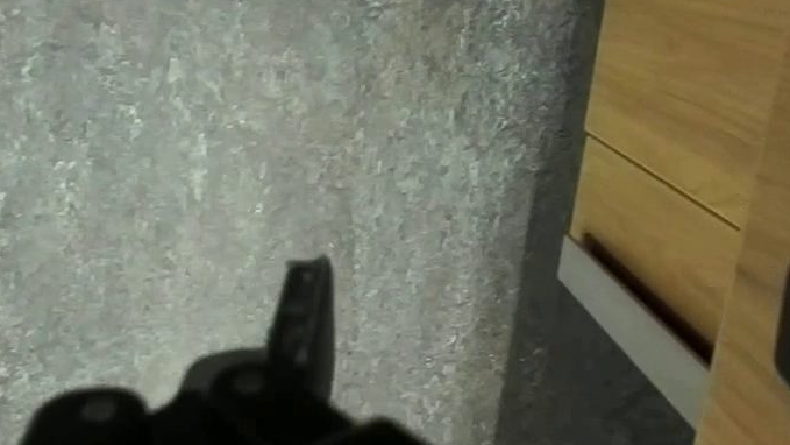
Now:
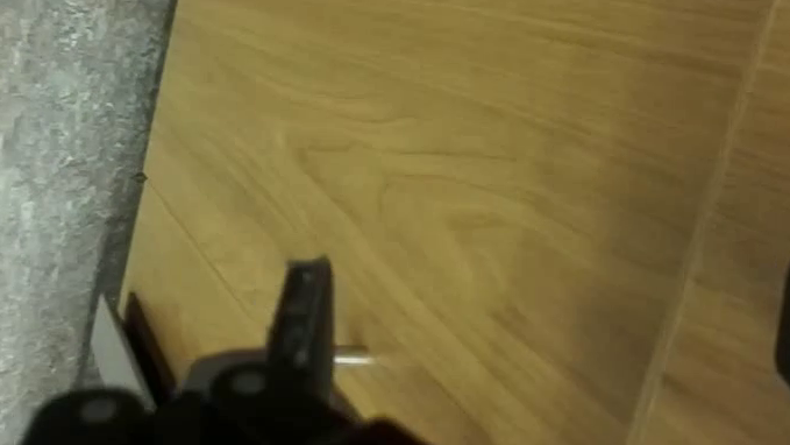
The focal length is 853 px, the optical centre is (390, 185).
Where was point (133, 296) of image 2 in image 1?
[589, 236]
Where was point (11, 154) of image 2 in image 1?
[460, 123]
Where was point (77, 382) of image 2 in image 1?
[517, 311]
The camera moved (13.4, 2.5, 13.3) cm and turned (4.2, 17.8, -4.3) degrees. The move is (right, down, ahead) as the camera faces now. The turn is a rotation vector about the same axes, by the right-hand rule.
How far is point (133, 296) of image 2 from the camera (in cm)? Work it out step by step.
In image 1: (589, 236)
Lens distortion: small
Corrected for the turn = (589, 236) rotated by (-4.2, -17.8, 4.3) degrees = (314, 302)
Parallax in x = 314 - 133 = 181 px
Pixels from centre = 314 - 390 = -76 px
Depth = (focal length × move right - pixels from centre × move ahead) / parallax = (853 × 13.4 - (-76) × 13.3) / 181 = (11430.2 - (-1010.8)) / 181 = 12441 / 181 = 68.7 cm
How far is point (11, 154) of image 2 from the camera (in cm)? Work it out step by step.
In image 1: (460, 123)
Lens distortion: small
Corrected for the turn = (460, 123) rotated by (-4.2, -17.8, 4.3) degrees = (194, 181)
Parallax in x = 194 - 11 = 183 px
Pixels from centre = 194 - 390 = -196 px
Depth = (focal length × move right - pixels from centre × move ahead) / parallax = (853 × 13.4 - (-196) × 13.3) / 183 = (11430.2 - (-2606.8)) / 183 = 14037 / 183 = 76.7 cm
